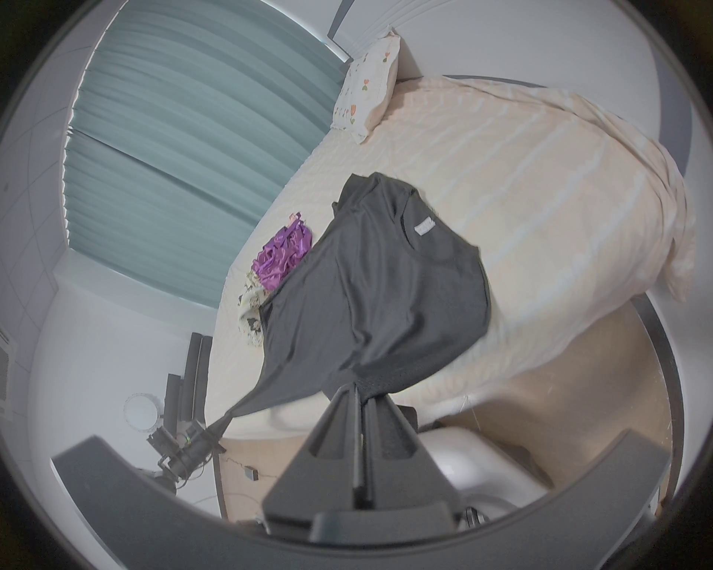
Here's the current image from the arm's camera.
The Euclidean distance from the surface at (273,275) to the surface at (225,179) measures 59.2 in.
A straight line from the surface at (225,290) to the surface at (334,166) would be 56.3 in long.
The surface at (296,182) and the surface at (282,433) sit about 49.6 in from each other.
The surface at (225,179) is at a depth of 54.6 in.
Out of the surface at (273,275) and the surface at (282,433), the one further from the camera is the surface at (273,275).
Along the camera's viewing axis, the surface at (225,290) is 59.3 in out.
